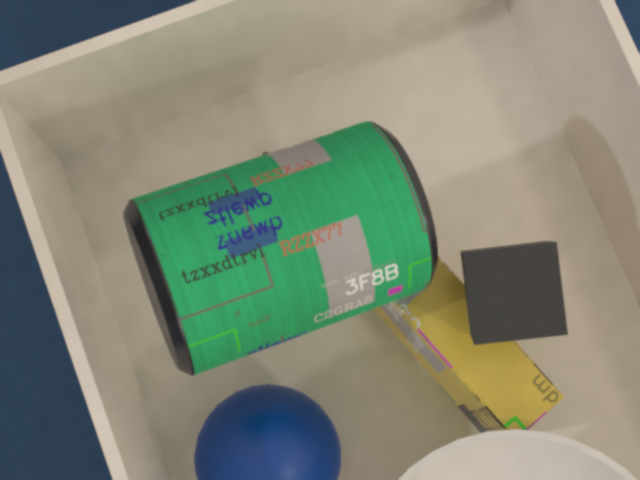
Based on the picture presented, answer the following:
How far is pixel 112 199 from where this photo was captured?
560mm

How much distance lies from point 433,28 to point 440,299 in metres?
0.172

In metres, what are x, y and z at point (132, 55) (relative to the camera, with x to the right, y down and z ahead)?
(-0.081, -0.080, 0.471)

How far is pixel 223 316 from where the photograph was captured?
15.88 inches

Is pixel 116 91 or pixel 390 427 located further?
pixel 390 427

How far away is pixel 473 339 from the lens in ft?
1.428

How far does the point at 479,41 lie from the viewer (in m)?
0.576

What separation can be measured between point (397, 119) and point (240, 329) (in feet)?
0.652

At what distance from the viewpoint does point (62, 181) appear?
544 mm

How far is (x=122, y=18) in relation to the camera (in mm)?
582

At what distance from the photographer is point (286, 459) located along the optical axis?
1.523 feet

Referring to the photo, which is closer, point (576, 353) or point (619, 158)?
point (619, 158)

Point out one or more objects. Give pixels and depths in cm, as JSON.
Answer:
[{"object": "can", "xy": [282, 244], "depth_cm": 40.5}]

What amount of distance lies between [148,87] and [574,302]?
0.776 feet

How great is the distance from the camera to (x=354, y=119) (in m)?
0.568

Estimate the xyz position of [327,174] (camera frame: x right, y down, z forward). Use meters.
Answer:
(0.003, -0.025, 0.416)

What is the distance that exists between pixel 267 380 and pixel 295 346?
0.072ft
